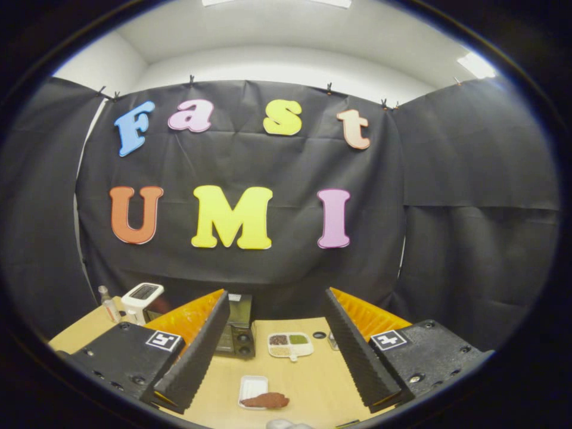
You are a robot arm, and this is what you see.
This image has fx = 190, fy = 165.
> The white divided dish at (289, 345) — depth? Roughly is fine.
20 inches.
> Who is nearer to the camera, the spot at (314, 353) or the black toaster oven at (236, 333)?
The black toaster oven at (236, 333).
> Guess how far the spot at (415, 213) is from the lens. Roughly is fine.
33 inches.
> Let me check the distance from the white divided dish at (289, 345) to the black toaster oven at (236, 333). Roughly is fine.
10 inches.
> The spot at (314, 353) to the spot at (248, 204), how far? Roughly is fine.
29 inches.
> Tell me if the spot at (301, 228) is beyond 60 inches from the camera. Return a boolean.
False
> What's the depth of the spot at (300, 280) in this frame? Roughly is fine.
33 inches.
